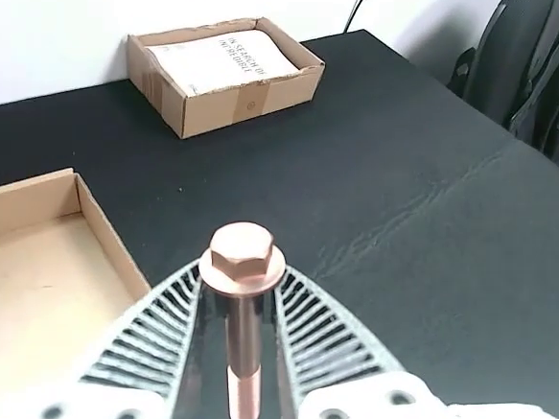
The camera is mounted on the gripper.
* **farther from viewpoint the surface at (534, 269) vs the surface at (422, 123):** surface at (422, 123)
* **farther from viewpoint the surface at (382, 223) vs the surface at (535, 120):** surface at (535, 120)
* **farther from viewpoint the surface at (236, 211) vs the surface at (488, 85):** surface at (488, 85)
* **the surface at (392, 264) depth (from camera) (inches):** 15.5
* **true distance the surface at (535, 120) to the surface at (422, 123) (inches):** 20.0
